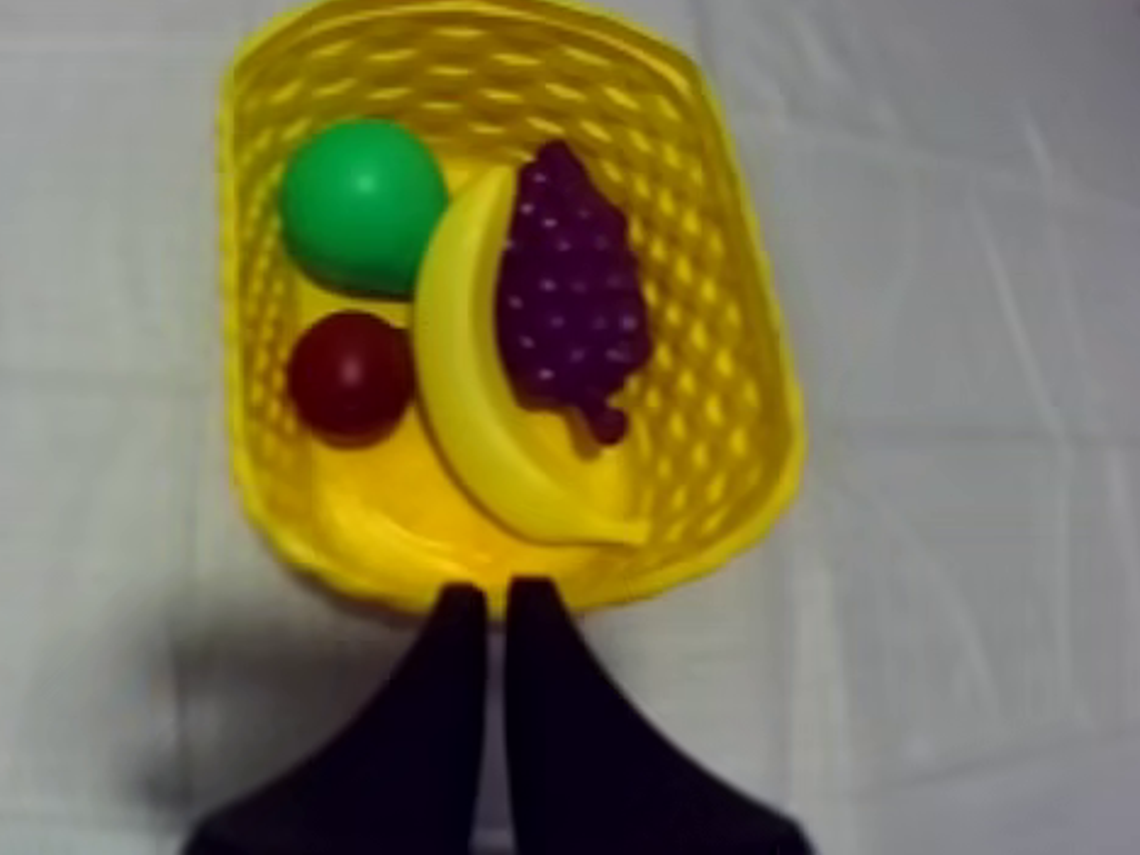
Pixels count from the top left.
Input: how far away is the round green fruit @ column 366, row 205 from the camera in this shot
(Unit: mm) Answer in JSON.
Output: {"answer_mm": 332}
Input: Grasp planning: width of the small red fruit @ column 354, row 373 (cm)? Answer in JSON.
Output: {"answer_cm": 4.5}
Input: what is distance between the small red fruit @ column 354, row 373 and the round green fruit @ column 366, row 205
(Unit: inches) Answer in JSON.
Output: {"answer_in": 2.4}
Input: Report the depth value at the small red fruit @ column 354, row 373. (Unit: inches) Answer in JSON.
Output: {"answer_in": 12.7}
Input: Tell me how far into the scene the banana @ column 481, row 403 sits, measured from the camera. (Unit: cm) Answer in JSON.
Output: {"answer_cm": 33.6}
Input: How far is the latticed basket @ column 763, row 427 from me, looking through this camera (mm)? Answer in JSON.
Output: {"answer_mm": 312}
